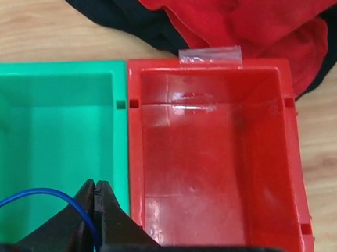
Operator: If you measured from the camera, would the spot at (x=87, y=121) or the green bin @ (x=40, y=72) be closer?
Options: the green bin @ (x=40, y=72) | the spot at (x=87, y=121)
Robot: the green bin @ (x=40, y=72)
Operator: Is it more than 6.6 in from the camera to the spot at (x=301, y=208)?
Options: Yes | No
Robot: Yes
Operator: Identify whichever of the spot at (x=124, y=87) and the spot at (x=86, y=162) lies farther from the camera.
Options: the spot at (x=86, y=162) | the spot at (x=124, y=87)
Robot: the spot at (x=86, y=162)
